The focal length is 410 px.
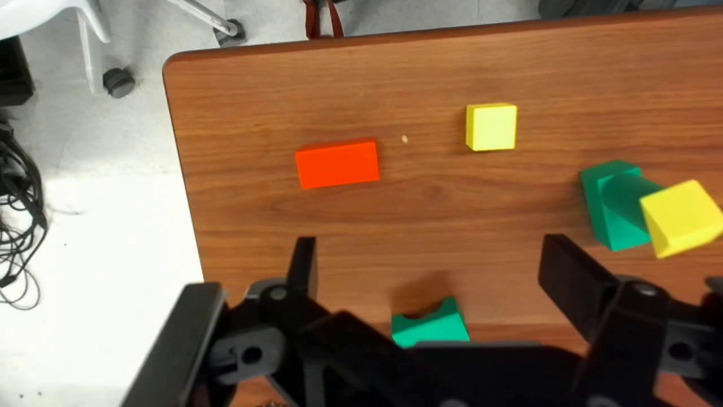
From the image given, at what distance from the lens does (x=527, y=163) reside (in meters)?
0.33

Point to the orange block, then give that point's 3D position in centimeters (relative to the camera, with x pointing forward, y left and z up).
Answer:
(339, 164), at (30.1, 1.7, 2.9)

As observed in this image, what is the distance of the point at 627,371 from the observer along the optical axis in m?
0.08

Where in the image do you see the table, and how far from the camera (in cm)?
(339, 85), 32.1 cm

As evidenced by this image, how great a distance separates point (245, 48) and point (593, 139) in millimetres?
278

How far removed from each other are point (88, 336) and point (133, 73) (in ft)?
2.94

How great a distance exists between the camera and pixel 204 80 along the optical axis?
0.33 meters

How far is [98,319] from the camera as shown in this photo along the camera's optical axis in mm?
1368

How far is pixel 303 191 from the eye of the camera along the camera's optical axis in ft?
1.16

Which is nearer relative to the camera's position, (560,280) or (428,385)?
(428,385)

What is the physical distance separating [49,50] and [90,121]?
201mm

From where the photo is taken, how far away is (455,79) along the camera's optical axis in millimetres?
312

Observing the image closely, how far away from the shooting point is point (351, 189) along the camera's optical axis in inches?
13.76

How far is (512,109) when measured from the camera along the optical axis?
288 mm

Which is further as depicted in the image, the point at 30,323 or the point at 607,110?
the point at 30,323

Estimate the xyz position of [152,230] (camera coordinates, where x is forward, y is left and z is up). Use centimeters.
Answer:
(125.3, 63.2, -7.9)

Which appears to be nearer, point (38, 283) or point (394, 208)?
point (394, 208)

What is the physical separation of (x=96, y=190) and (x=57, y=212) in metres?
0.16

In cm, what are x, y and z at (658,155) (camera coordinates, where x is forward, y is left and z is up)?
(31.9, -22.8, 3.8)
